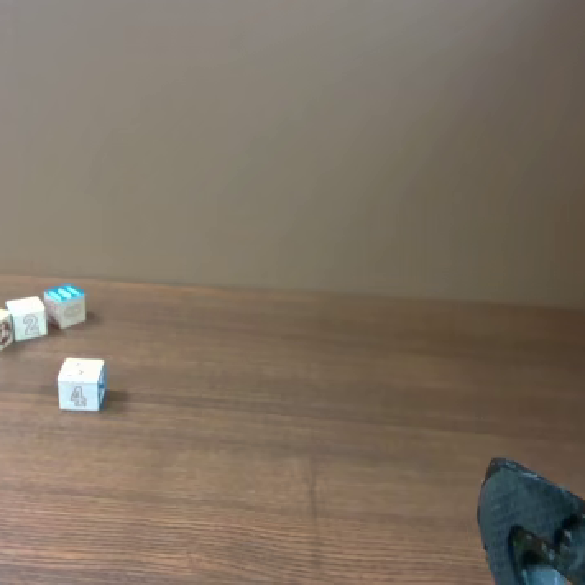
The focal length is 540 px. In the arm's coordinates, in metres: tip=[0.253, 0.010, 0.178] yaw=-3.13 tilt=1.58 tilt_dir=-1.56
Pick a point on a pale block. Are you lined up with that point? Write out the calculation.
Pale block: pixel (25, 308)
Where the gripper would land if lowered vertically: below the image
Gap right in the image ≈ -0.175 m
Gap up in the image ≈ 0.372 m
Image right, in the arm's axes = (cos(yaw), sin(yaw)) = (cos(-3.13), sin(-3.13)) = (-1.000, -0.012)
Image up, in the arm's axes = (-sin(yaw), cos(yaw)) = (0.012, -1.000)
Move = gap right × image right + gap up × image up = -0.175 × (-1.000, -0.012) + 0.372 × (0.012, -1.000) = (0.179, -0.370) m
Target = tip + move = (0.253, 0.010) + (0.179, -0.370) = (0.432, -0.360) m
Distance to move = √(0.179² + (-0.370)²) = 0.411 m
Lined up (within 0.02 m)? 0.411 ≥ 0.02, so no
